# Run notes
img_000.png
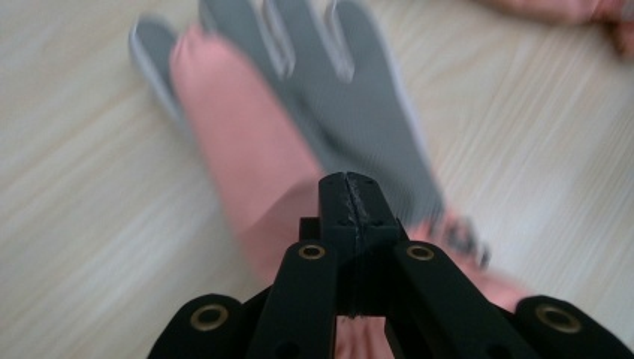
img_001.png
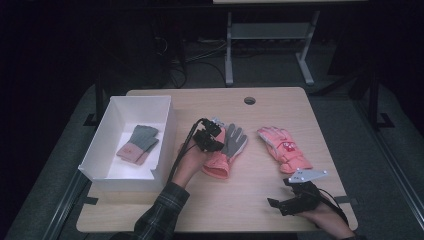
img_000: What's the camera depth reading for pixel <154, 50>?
6.8 inches
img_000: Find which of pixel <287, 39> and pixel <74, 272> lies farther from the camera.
pixel <287, 39>
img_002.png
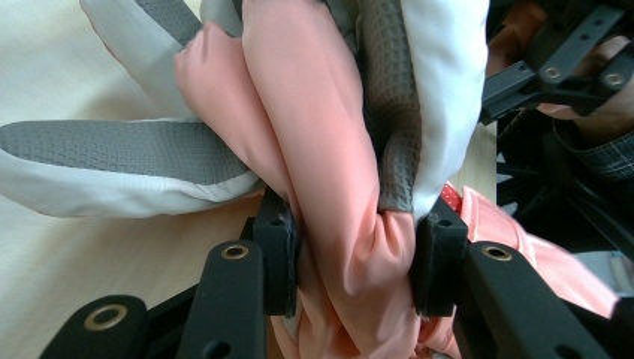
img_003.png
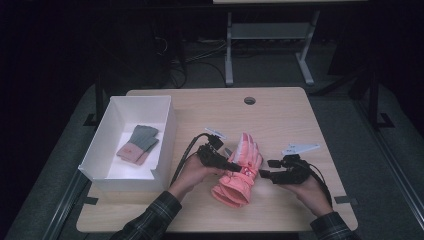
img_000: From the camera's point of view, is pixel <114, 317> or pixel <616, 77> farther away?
pixel <616, 77>
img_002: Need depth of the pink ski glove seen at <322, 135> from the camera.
2.8 inches
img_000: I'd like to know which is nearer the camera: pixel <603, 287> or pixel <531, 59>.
pixel <603, 287>
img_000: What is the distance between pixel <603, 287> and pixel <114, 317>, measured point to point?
9.0 inches
